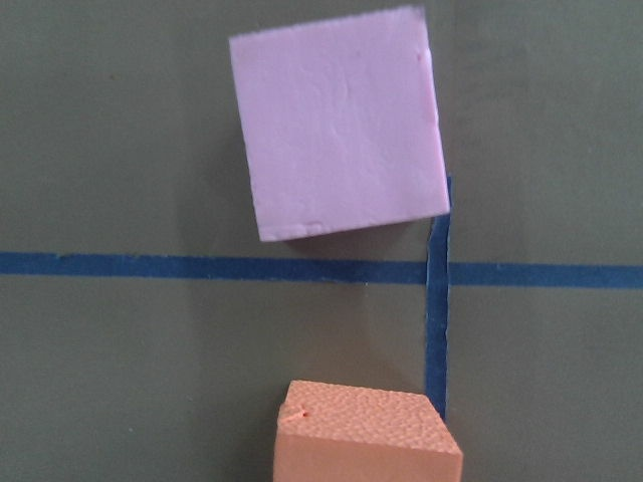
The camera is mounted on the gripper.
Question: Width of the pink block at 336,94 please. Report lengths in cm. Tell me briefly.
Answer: About 5.9 centimeters, judging by the image.

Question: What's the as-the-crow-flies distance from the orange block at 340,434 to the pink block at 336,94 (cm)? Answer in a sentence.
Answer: I'd say 10.5 centimeters.

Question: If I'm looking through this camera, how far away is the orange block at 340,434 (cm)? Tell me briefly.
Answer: About 14.4 centimeters from the camera.

